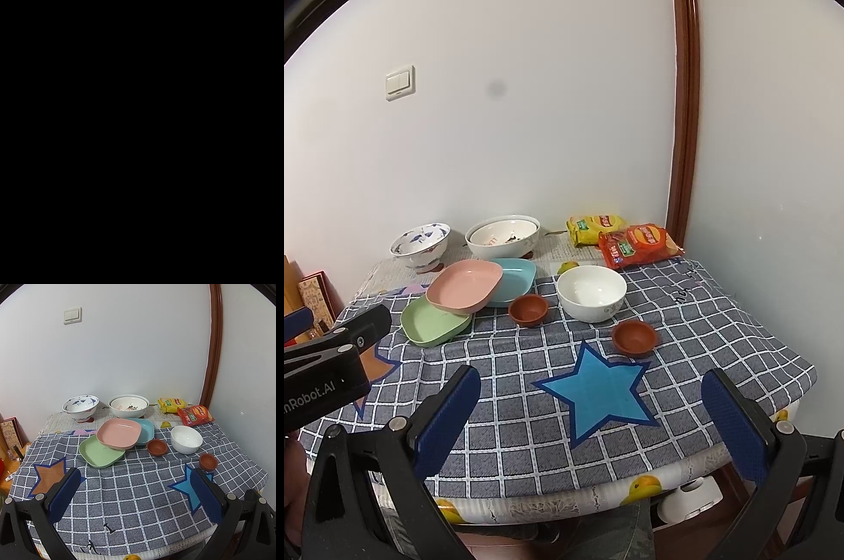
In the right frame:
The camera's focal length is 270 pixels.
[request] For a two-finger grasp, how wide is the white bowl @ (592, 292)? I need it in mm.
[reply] 121 mm
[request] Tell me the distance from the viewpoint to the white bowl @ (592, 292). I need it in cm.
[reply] 50.6 cm
